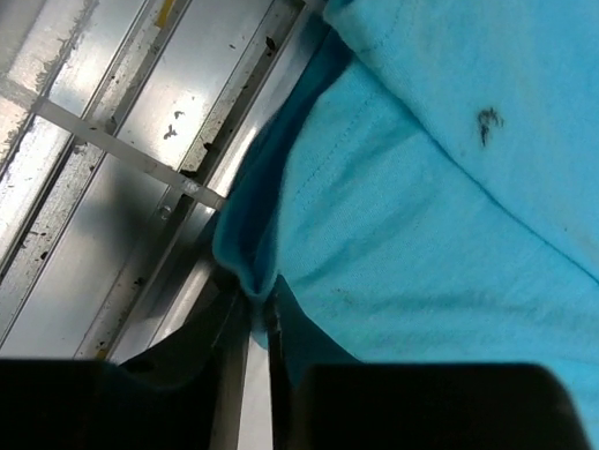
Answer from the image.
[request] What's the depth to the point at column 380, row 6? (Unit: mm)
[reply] 119
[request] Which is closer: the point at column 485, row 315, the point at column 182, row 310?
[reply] point at column 182, row 310
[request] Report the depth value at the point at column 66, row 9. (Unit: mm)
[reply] 113
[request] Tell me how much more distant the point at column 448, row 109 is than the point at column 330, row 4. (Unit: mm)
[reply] 23
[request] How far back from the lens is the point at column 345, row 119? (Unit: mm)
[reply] 143
